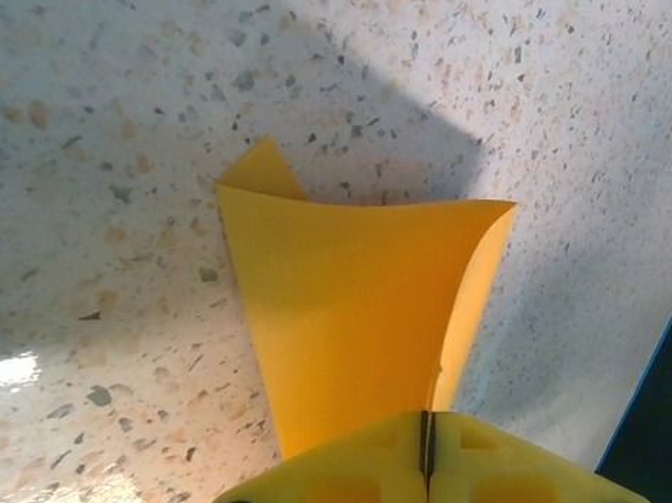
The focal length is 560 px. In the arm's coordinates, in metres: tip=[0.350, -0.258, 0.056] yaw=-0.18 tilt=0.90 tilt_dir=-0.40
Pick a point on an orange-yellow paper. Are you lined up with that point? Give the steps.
Orange-yellow paper: pixel (365, 297)
Going straight down, the gripper lands at: (292, 343)
Error right in the image ~ 0.015 m
Error up in the image ~ 0.006 m
Image right, in the arm's axes = (cos(yaw), sin(yaw)) = (cos(-0.18), sin(-0.18)) = (0.984, -0.179)
Image up, in the arm's axes = (-sin(yaw), cos(yaw)) = (0.179, 0.984)
Move = error right * image right + error up * image up = 0.015 * (0.984, -0.179) + 0.006 * (0.179, 0.984) = (0.016, 0.003) m
New position = tip + move = (0.350, -0.258) + (0.016, 0.003) = (0.366, -0.255) m
Length of the move = sqrt(0.016**2 + 0.003**2) = 0.016 m
Lined up (within 0.02 m)? 0.016 < 0.02, so yes
